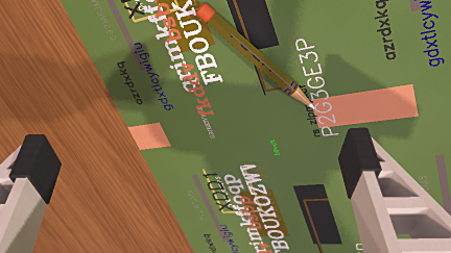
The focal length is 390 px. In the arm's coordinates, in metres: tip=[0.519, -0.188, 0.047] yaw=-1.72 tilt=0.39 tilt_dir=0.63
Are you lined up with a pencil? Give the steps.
Pencil: pixel (251, 53)
Where the gripper would land: (254, 36)
Offset right in the picture ≈ 0.000 m
Offset up in the picture ≈ -0.006 m
Picture right, in the arm's axes = (cos(yaw), sin(yaw)) = (cos(-1.72), sin(-1.72)) = (-0.149, -0.989)
Picture up, in the arm's axes = (-sin(yaw), cos(yaw)) = (0.989, -0.149)
Move = offset right * picture right + offset up * picture up = 0.000 * (-0.149, -0.989) + (-0.006) * (0.989, -0.149) = (-0.006, 0.001) m
New position = tip + move = (0.519, -0.188) + (-0.006, 0.001) = (0.513, -0.187) m
Length of the move = sqrt((-0.006)^2 + 0.001^2) = 0.006 m
Lined up (within 0.02 m)? 0.006 < 0.02, so yes
